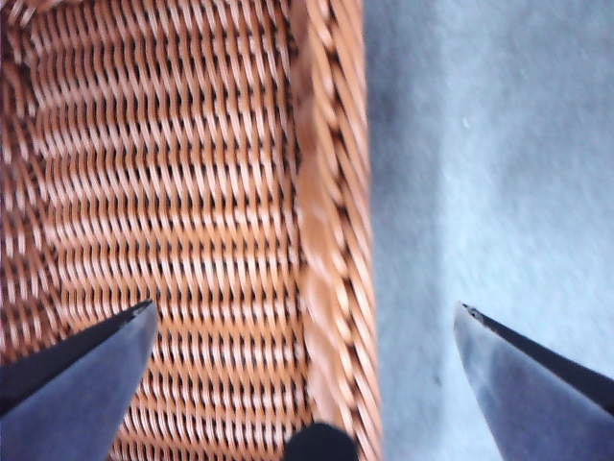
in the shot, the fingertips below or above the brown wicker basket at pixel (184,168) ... below
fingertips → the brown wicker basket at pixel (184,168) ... 10 cm
